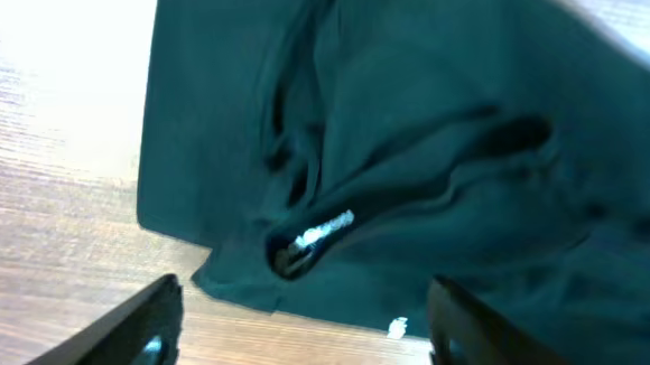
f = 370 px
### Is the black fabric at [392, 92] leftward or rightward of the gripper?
Right

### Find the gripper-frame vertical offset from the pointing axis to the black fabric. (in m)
0.023 metres up

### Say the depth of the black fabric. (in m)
0.189 metres

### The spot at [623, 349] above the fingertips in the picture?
No

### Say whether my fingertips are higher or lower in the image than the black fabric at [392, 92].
Lower

